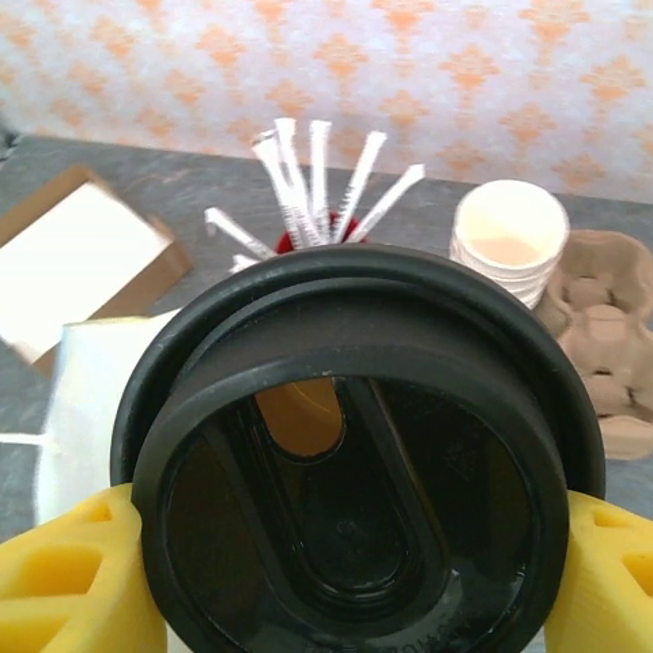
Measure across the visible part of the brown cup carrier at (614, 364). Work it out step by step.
Physical size ≈ 22.2 cm
Opposite edges: (580, 230), (638, 457)
Size in pixels = √((638 - 580)² + (457 - 230)²) = 234 px
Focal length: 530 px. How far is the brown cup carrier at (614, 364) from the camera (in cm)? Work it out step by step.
Depth = focal length × physical size / size in pixels = 530 × 22.2 / 234 = 50.3 cm
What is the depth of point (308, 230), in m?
0.520
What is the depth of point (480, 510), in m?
0.085
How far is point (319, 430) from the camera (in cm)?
9.2
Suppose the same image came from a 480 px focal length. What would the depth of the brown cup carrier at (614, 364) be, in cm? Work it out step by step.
Depth = focal length × physical size / size in pixels = 480 × 22.2 / 234 = 45.5 cm
